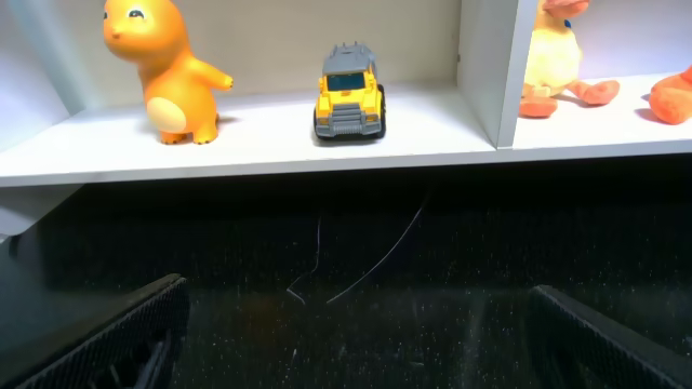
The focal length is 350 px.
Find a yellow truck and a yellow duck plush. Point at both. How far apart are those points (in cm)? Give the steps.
Yellow truck: at (350, 96), depth: about 29.6 cm
Yellow duck plush: at (551, 59), depth: about 33.4 cm
Offset in the image plane: about 20.0 cm
Depth offset = 33.4 - 29.6 = 3.8 cm
Total distance = sqrt(offset in the image plane^2 + depth offset^2) = sqrt(20.0^2 + 3.8^2) = 20.4 cm
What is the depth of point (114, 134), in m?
0.41
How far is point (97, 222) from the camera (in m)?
0.43
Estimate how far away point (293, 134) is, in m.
0.35
